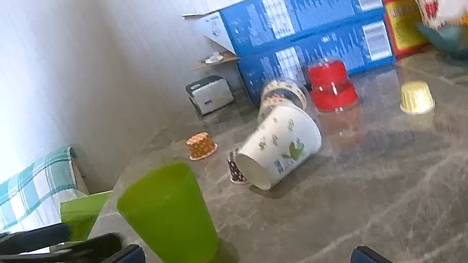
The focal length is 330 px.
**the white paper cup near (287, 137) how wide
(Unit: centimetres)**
6.2

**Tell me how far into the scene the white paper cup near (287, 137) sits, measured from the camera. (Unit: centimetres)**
34.8

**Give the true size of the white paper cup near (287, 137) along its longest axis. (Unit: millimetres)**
99

